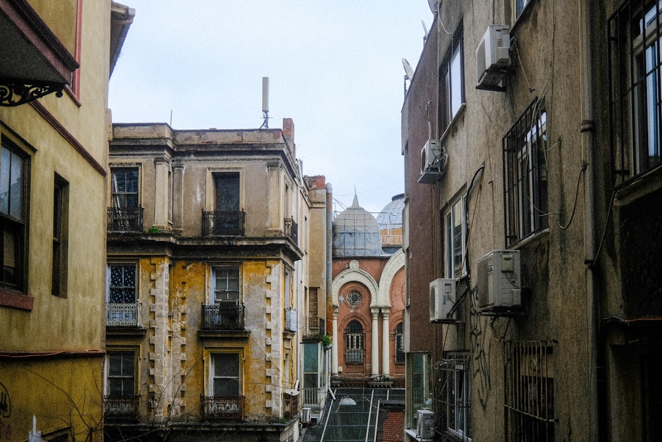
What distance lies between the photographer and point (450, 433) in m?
12.9

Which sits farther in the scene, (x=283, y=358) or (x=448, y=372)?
(x=283, y=358)

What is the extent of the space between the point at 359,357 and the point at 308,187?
10.9 meters

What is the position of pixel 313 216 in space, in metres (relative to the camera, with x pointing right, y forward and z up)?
(-0.86, 38.53, 0.23)

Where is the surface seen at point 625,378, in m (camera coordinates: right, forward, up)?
(2.25, 6.04, -1.20)

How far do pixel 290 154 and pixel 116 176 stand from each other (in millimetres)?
6349

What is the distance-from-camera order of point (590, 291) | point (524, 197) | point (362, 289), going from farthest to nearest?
point (362, 289), point (524, 197), point (590, 291)

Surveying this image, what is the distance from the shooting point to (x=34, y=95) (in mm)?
7234

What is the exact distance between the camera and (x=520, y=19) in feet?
28.3

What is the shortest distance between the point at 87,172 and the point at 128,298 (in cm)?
1639

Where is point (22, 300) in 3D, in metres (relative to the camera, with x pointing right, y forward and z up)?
(-3.13, 8.04, -0.81)

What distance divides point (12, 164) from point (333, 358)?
3614 cm

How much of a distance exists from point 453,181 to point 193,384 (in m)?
16.4

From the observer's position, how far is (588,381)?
638cm

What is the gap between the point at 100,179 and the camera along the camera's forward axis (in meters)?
11.4

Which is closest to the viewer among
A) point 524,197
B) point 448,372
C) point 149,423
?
point 524,197

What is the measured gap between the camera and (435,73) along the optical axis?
14.8m

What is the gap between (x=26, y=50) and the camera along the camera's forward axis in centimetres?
652

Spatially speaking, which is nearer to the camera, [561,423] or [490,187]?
[561,423]

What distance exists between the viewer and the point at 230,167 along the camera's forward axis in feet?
90.8

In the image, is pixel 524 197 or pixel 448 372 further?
pixel 448 372

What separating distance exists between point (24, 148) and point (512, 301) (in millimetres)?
5352

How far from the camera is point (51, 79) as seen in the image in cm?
708
